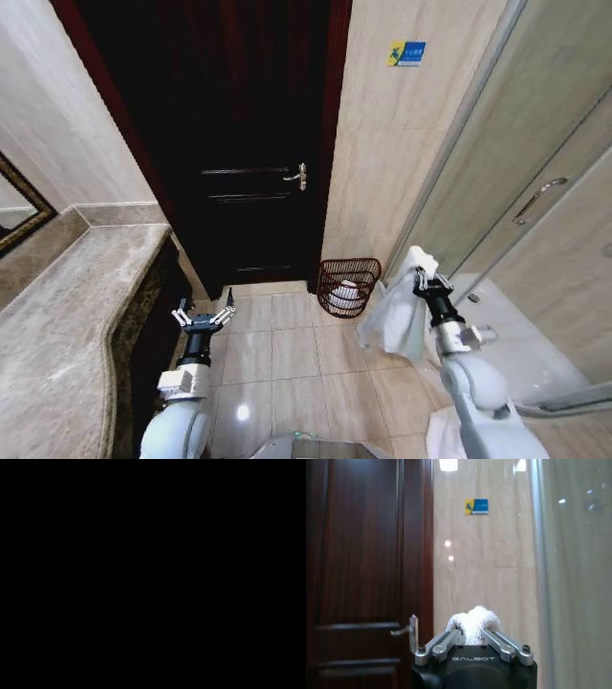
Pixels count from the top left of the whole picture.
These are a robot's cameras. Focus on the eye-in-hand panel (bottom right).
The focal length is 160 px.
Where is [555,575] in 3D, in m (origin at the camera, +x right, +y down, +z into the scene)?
(0.455, -0.001, 0.736)

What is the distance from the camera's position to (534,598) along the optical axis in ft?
2.518

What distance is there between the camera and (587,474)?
0.875 meters

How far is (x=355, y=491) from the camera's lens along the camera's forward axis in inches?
35.72

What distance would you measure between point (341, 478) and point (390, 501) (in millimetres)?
310

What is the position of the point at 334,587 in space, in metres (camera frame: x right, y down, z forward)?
(-0.691, 0.050, 0.849)

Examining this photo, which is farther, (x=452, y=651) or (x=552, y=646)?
(x=552, y=646)

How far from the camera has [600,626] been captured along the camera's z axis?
0.773 meters

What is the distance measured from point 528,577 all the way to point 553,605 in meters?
0.147

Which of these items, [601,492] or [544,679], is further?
[601,492]

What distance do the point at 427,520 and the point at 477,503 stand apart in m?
0.271

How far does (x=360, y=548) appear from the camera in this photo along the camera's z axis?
2.873 feet

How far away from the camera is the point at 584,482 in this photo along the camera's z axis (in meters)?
0.873

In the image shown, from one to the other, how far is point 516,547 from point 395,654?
30.12 inches

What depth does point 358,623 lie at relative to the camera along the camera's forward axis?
83.5 cm

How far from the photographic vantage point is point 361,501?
904 mm

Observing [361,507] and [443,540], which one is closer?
[443,540]
